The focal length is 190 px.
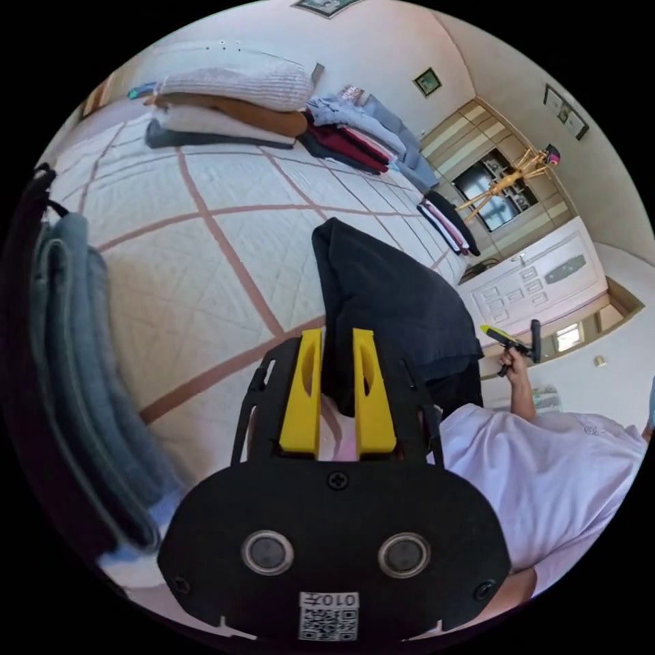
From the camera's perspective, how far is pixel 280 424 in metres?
0.068

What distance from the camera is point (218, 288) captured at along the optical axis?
6.48 inches

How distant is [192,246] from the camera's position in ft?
0.537

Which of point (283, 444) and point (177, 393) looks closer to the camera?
point (283, 444)

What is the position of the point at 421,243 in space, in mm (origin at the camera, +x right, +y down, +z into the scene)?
(286, -281, 517)

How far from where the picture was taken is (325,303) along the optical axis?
22.2 centimetres

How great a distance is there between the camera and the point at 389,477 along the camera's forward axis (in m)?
0.046

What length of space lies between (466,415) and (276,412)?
38.5 centimetres

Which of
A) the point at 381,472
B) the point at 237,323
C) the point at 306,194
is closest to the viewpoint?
the point at 381,472

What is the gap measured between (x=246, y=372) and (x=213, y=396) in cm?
3.5

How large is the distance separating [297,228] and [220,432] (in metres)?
0.267

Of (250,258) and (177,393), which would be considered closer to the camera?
(177,393)

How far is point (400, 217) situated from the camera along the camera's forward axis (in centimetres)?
51.6

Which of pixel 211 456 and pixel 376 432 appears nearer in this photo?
pixel 376 432

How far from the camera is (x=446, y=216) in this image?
2.216 feet

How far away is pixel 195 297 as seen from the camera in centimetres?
15.0

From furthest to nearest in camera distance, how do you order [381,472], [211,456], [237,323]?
[237,323] → [211,456] → [381,472]

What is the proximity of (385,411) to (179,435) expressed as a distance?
15.2 cm

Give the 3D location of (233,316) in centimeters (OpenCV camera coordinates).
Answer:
(-8.8, -1.7, 16.4)

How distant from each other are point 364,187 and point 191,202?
492mm

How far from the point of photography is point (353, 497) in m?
0.042

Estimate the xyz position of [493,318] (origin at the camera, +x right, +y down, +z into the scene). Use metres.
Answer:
(2.057, -0.202, 1.866)

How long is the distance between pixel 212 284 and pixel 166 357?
0.268 ft
